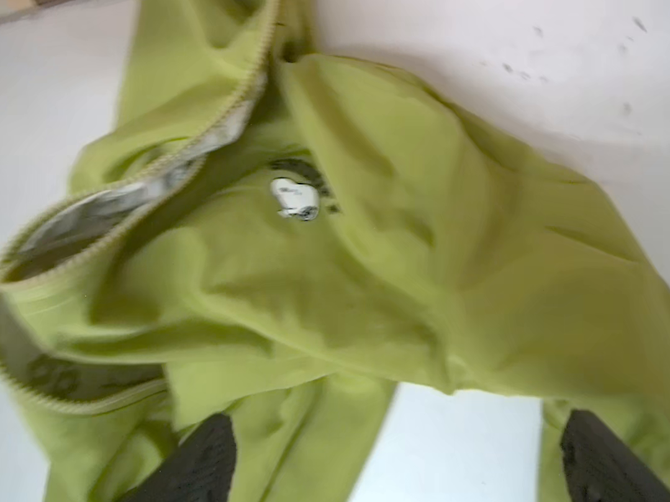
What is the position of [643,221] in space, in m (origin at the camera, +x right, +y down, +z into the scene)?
(0.196, -0.016, 0.237)

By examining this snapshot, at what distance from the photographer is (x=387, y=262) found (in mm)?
250

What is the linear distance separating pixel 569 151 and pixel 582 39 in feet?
0.290

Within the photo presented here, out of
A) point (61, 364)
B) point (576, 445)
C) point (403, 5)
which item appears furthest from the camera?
point (403, 5)

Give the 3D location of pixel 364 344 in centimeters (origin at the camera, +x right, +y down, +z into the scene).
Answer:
(2.0, 5.0, 25.1)

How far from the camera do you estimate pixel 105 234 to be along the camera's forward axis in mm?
244

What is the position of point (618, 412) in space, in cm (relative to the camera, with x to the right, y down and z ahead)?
(11.3, 6.0, 15.7)

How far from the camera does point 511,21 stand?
0.306 meters

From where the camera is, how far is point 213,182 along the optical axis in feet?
0.927

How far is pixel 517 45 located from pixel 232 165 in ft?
0.766

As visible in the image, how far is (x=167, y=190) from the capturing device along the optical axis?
248 mm

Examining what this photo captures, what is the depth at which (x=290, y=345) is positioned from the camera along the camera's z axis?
0.832 feet

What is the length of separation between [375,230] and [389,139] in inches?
2.20

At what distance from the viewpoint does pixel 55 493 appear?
0.376 m

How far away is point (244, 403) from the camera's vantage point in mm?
313

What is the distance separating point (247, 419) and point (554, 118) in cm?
29.3

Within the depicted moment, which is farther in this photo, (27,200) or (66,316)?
(27,200)

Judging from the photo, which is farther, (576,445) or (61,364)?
(61,364)

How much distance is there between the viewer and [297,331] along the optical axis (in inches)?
9.90

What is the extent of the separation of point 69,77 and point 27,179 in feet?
0.416

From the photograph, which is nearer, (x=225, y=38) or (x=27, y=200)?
(x=225, y=38)

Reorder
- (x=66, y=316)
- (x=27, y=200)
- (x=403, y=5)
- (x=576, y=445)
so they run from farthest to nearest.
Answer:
(x=27, y=200) > (x=403, y=5) > (x=66, y=316) > (x=576, y=445)

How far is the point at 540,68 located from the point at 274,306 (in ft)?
0.821
